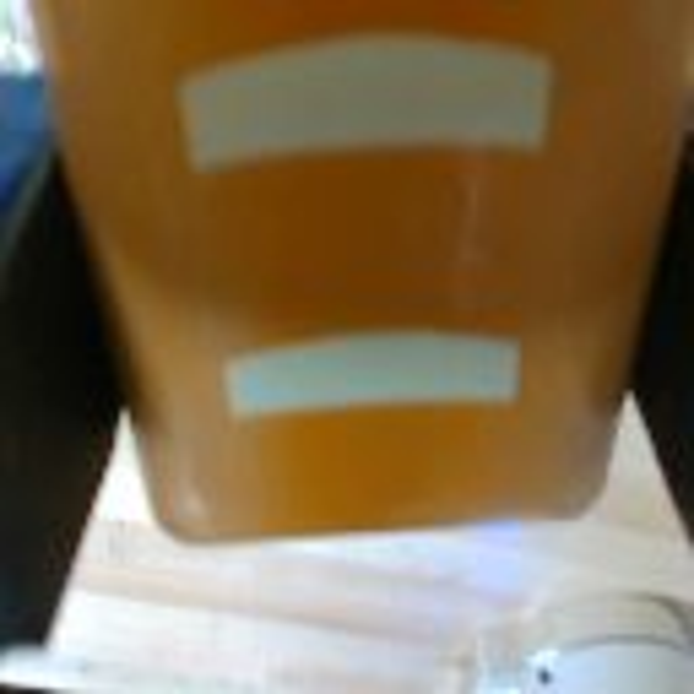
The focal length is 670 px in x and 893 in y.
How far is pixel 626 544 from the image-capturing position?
380 millimetres

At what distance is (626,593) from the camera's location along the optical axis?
41.6 centimetres

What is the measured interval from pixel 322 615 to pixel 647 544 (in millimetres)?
196

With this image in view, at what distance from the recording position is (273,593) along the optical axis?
409 millimetres

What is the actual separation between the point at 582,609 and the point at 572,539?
0.067 meters

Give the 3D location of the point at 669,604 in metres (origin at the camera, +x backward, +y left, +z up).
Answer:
(-0.426, -0.203, -0.122)

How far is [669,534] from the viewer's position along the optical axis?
1.226ft

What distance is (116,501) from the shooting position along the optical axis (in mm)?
352

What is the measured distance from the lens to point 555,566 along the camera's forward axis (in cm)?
39.3

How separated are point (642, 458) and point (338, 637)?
21.3cm

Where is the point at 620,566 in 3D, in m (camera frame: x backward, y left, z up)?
(-0.394, -0.159, -0.097)

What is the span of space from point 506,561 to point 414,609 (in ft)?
0.222

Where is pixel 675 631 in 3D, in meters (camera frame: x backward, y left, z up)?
(-0.434, -0.210, -0.138)

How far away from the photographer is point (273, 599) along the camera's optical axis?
1.358 ft

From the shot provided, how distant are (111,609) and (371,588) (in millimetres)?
162

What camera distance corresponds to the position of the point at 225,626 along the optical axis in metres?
0.433

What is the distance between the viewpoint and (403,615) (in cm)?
42.8

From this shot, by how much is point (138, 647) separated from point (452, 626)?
0.684 feet
